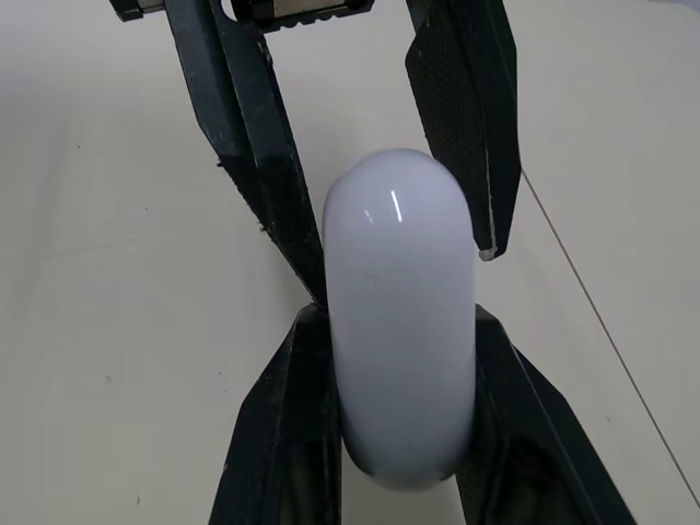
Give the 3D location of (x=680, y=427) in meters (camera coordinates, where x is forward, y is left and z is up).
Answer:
(0.207, -0.161, -0.080)

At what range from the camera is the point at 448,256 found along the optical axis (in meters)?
0.061

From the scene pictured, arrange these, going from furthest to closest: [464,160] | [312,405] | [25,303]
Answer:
1. [25,303]
2. [464,160]
3. [312,405]

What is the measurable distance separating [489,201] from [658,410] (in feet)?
0.648

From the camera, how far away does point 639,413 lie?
8.18 inches

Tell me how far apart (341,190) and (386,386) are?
0.030 meters

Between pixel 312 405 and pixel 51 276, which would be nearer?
pixel 312 405

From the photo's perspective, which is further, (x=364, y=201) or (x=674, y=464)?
(x=674, y=464)

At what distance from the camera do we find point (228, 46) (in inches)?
2.97

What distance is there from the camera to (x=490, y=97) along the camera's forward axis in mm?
82

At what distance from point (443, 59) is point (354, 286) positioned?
5.8cm

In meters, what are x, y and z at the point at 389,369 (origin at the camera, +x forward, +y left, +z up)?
(0.061, -0.005, -0.015)

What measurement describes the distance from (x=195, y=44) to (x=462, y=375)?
0.071m

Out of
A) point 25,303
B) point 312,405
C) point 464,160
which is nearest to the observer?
point 312,405

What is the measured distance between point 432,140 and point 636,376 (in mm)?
192

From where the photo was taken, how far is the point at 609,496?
5.4 cm

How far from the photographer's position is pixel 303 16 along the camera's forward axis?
0.300 feet

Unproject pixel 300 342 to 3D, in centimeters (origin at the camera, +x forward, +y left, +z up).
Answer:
(7.2, 0.9, -1.3)

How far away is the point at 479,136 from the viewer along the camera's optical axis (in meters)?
0.084

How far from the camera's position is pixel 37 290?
0.631 ft

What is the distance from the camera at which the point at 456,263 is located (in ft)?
0.204

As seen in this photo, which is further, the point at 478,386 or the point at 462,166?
the point at 462,166

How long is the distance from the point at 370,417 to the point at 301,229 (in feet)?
0.117
